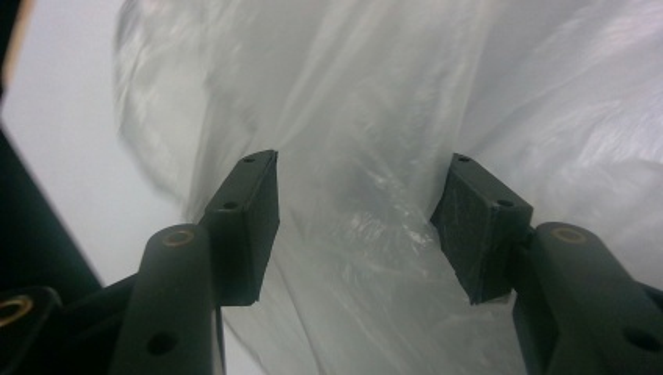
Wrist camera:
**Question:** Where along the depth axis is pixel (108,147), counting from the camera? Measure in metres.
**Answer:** 0.202 m

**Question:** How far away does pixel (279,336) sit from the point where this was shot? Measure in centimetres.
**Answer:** 13.7 cm

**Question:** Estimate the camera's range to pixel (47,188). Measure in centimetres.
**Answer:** 23.6 cm

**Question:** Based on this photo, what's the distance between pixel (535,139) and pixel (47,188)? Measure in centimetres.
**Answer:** 29.3 cm

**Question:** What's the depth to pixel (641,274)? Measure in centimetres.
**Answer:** 9.4 cm

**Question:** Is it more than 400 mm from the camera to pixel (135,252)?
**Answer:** no

